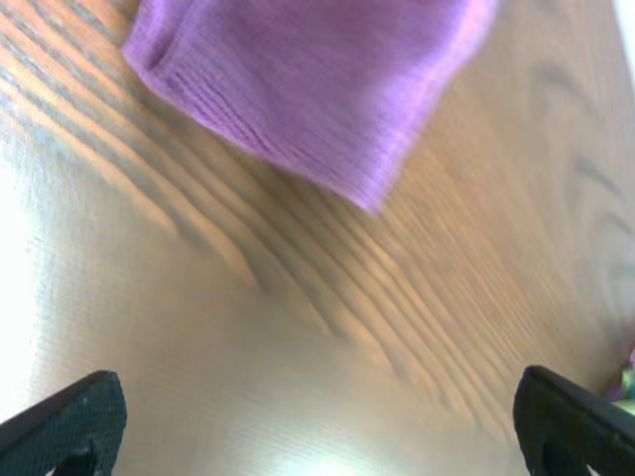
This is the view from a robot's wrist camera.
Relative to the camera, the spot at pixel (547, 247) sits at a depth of 41.5 centimeters.
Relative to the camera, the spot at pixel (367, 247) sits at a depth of 29.3 centimeters.
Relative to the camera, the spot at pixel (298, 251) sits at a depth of 26.5 centimeters.
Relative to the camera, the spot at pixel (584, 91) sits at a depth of 35.9 centimeters.
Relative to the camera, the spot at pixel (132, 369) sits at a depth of 23.5 centimeters.
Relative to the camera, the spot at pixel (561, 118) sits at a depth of 35.5 centimeters.
